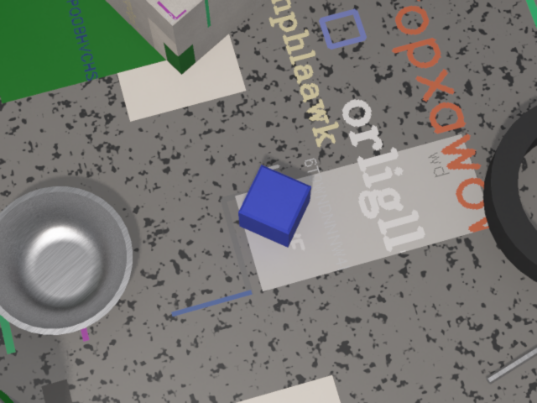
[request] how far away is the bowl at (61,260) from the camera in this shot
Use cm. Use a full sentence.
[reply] Looking through the camera, the bowl at (61,260) is about 62.6cm away.
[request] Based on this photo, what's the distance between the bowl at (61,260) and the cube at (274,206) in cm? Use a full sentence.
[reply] In the real scene, the bowl at (61,260) and the cube at (274,206) are separated by 11.7cm, point to point.
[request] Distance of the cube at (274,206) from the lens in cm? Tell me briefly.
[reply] The cube at (274,206) appears at a camera distance of 60.9cm.
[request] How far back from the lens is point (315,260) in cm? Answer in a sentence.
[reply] The distance between the camera and point (315,260) comes out to 62.9cm.
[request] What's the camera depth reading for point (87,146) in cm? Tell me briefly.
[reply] The picture puts point (87,146) at a depth of 64.9cm.
